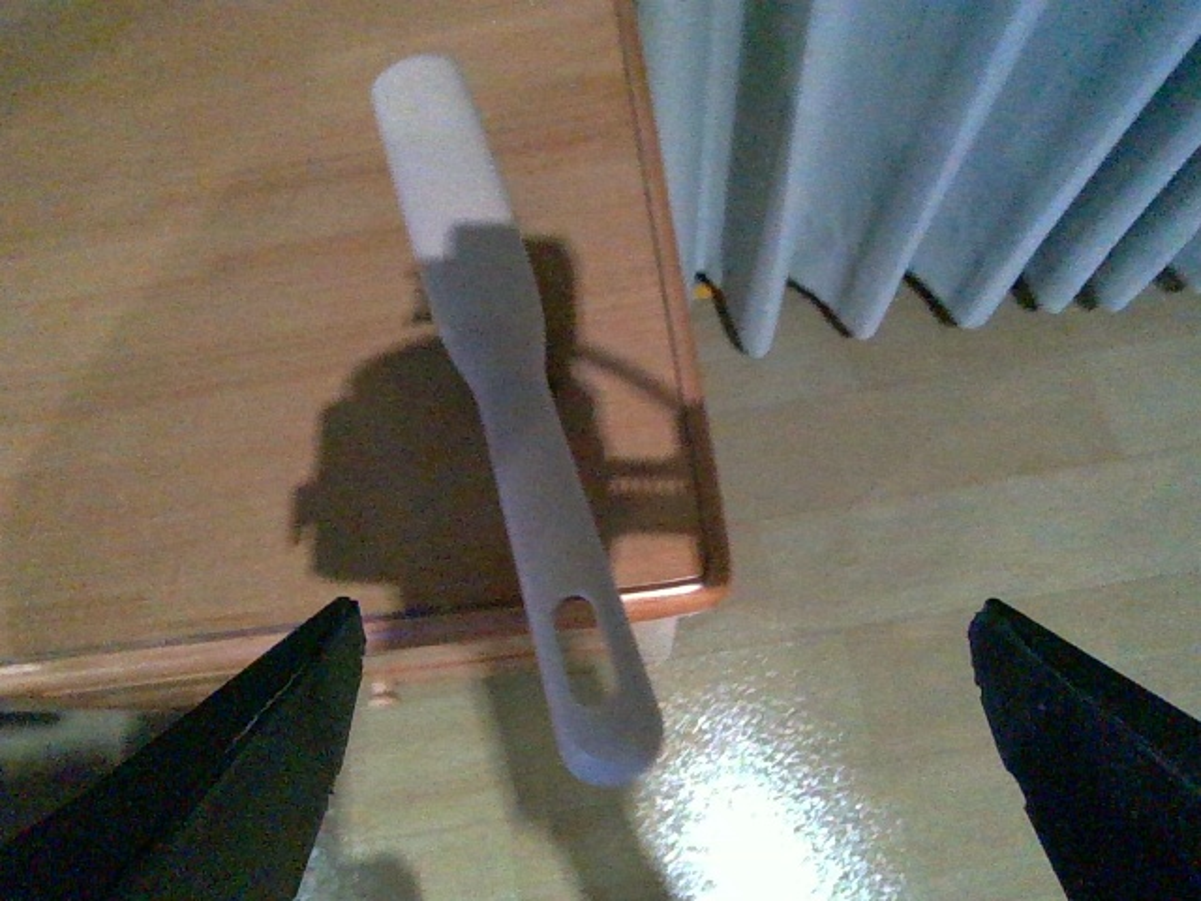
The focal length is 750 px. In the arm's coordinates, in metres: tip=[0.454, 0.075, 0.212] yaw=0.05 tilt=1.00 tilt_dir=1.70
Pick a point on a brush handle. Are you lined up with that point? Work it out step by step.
Brush handle: at (563, 564)
Where the gripper would land if it went straight down: (672, 713)
Gap right in the picture ≈ -0.027 m
Gap up in the picture ≈ 0.038 m
Picture right, in the arm's axes = (cos(yaw), sin(yaw)) = (cos(0.05), sin(0.05)) = (0.999, 0.050)
Picture up, in the arm's axes = (-sin(yaw), cos(yaw)) = (-0.050, 0.999)
Move = gap right × picture right + gap up × picture up = -0.027 × (0.999, 0.050) + 0.038 × (-0.050, 0.999) = (-0.029, 0.037) m
New position = tip + move = (0.454, 0.075) + (-0.029, 0.037) = (0.425, 0.112) m
Distance to move = √((-0.029)² + 0.037²) = 0.047 m
Lined up (within 0.02 m)? 0.047 ≥ 0.02, so no
